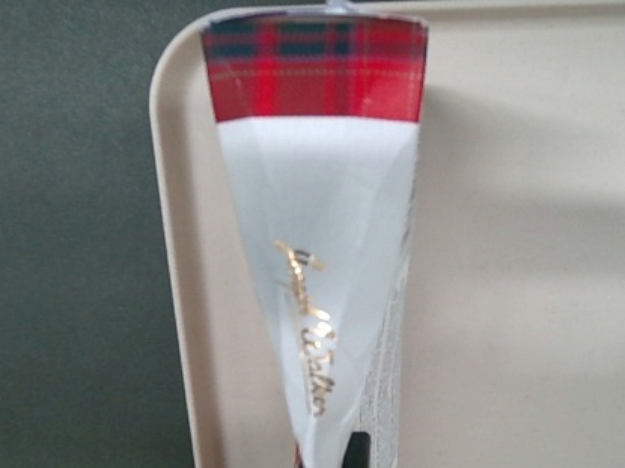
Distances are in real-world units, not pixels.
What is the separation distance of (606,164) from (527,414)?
0.11 m

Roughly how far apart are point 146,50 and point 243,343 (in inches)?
4.66

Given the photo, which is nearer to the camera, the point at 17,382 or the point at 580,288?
the point at 580,288

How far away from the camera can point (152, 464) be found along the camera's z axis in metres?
0.26

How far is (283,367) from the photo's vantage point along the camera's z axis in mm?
119

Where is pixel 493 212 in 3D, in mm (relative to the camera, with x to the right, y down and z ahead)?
(71, -8, 225)

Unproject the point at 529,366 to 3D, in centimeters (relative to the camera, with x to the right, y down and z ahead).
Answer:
(9.1, 5.5, 23.3)

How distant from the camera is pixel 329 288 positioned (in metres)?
0.12

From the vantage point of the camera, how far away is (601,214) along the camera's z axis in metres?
0.22

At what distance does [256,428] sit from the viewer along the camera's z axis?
24.8cm

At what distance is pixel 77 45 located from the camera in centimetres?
23.0

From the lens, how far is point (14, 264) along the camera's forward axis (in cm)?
24.6

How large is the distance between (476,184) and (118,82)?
0.462ft

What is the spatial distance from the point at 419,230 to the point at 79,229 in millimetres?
134

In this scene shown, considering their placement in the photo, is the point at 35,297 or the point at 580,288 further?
the point at 35,297

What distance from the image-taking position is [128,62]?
23.0cm

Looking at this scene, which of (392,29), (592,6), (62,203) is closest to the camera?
(392,29)

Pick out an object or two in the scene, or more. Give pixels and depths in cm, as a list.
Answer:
- red cookie box (320, 226): 11.7 cm
